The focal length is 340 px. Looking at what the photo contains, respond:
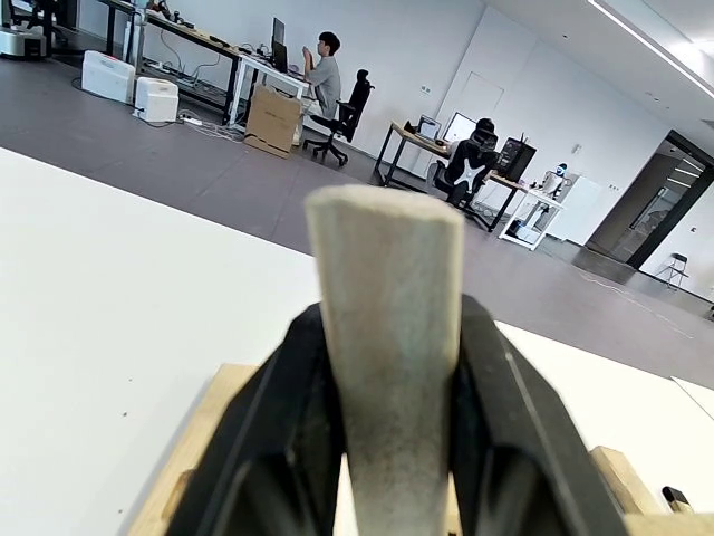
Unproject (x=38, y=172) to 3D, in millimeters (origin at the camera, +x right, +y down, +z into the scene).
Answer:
(-423, -140, 417)

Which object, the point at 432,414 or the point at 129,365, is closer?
the point at 432,414

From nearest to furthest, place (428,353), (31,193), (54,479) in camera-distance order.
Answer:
1. (428,353)
2. (54,479)
3. (31,193)

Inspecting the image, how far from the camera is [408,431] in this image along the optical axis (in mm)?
69

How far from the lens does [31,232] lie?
33.8cm

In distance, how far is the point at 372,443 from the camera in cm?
7.0

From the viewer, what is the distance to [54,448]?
20.7cm

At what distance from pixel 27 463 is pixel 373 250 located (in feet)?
0.90

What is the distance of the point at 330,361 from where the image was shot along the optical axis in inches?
2.52

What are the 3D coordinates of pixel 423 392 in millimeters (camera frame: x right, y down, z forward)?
(9, 21, 65)

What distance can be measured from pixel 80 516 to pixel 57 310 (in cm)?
17.6

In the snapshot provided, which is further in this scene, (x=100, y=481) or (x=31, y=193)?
(x=31, y=193)

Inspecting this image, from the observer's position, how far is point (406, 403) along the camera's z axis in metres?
0.07

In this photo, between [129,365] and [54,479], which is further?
[129,365]

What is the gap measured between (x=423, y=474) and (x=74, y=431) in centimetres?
26.0

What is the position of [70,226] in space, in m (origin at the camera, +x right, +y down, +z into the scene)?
(-0.336, -0.065, 0.369)

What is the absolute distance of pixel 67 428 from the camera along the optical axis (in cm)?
21.9

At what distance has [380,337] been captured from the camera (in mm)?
61

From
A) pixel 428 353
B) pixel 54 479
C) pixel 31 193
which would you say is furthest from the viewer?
pixel 31 193

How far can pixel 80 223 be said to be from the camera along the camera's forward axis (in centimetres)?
37.8

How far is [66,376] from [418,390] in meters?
0.30

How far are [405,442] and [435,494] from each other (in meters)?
0.02

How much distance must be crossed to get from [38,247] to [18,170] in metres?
0.17
